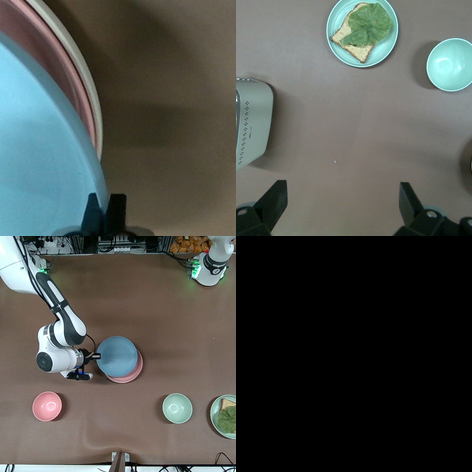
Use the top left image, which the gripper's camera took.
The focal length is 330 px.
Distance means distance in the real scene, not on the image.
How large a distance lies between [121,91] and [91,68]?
0.074 feet

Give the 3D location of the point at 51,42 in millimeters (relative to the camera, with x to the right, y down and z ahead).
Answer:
(-34, -40, 172)

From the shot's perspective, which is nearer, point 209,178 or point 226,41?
point 226,41

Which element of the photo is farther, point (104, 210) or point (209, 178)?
point (209, 178)

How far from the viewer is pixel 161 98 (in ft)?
0.626

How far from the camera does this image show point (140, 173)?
0.232 meters

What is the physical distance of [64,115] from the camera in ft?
0.454

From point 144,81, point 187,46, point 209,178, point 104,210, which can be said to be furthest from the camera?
point 209,178

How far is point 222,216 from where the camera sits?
22.5cm

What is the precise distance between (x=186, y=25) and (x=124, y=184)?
0.421ft

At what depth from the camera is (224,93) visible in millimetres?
175

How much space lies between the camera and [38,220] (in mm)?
204

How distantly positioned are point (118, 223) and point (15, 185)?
0.090 metres

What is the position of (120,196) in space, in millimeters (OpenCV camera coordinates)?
(1, 36, 158)

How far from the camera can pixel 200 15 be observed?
157mm

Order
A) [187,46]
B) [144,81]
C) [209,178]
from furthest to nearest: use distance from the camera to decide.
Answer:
[209,178]
[144,81]
[187,46]

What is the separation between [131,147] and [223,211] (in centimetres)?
7.4

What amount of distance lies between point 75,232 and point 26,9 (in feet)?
0.367

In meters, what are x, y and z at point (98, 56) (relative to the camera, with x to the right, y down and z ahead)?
(-0.011, -0.036, 0.192)

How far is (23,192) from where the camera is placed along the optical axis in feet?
0.663

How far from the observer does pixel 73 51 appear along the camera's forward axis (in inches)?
6.74

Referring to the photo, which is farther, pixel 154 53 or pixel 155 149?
pixel 155 149

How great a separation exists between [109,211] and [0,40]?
0.084 metres
